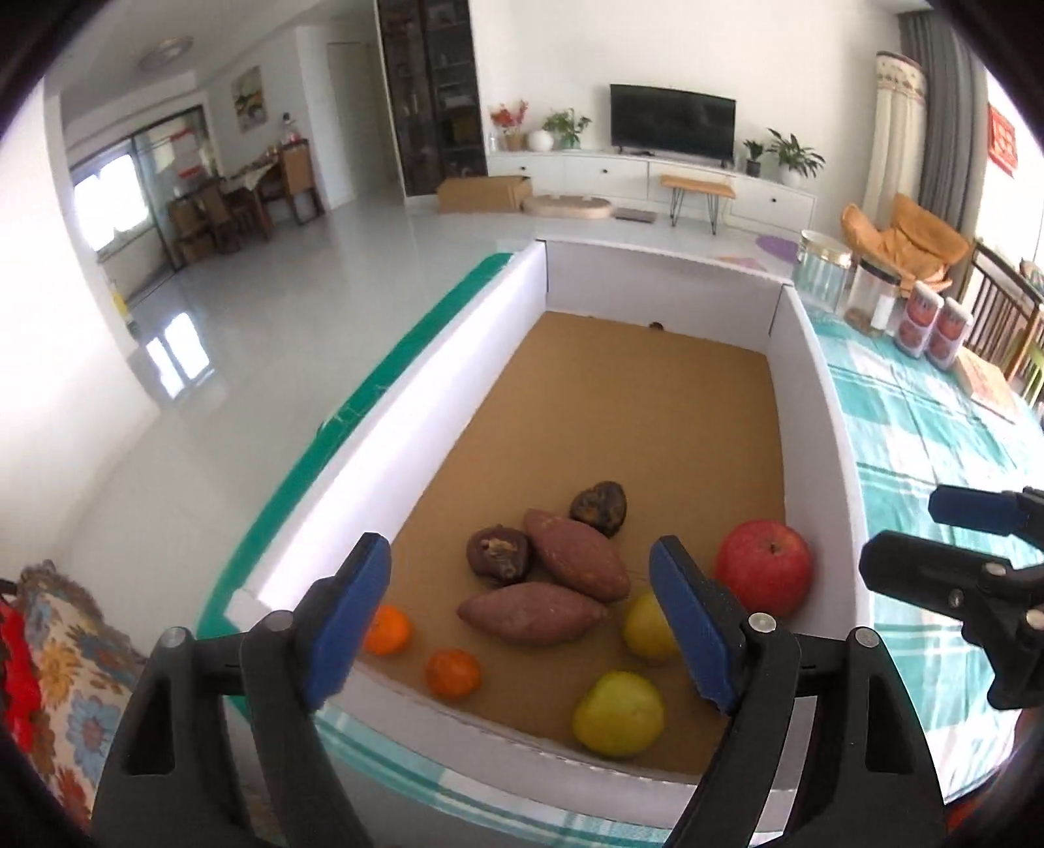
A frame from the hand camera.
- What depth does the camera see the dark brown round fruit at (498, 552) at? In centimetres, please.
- 25.6 centimetres, roughly.
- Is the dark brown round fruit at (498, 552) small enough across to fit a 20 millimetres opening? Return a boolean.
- false
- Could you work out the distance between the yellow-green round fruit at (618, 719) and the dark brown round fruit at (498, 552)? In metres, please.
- Roughly 0.132 metres in a straight line.
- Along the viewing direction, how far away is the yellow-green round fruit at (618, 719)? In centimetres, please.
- About 16.1 centimetres from the camera.
